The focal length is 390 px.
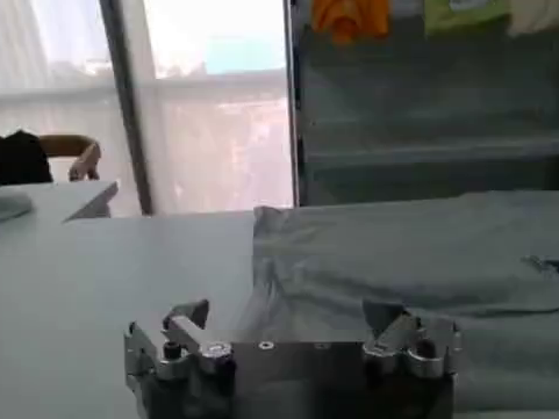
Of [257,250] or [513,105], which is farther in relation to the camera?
[513,105]

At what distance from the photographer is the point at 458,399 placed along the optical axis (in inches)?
8.91

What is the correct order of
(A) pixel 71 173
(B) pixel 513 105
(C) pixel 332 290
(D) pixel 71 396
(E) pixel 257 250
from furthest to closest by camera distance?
(B) pixel 513 105, (A) pixel 71 173, (E) pixel 257 250, (C) pixel 332 290, (D) pixel 71 396

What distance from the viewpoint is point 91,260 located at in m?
0.417

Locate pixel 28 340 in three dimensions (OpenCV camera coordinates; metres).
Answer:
(-0.202, 0.106, 0.296)

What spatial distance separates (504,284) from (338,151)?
2.527ft

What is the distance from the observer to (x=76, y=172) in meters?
1.188

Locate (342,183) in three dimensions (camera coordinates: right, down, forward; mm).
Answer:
(232, -95, 1441)

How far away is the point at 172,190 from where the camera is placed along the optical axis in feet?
5.756

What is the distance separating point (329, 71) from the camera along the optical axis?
52.31 inches

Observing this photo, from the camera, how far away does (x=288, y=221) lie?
1.588 ft

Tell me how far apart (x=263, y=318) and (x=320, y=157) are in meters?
0.776

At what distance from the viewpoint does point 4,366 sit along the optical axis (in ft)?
0.886

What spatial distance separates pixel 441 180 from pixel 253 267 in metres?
1.222

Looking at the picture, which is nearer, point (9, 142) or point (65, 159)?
point (9, 142)

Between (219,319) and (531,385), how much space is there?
0.706ft

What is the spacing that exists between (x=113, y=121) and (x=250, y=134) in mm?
620

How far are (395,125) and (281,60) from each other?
1.710 feet

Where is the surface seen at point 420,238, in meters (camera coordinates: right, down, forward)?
(0.152, 0.032, 0.421)

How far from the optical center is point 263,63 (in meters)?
1.521

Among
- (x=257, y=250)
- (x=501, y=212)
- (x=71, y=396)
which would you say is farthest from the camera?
(x=501, y=212)

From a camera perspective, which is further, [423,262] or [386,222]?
[386,222]

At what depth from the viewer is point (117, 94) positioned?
1601mm
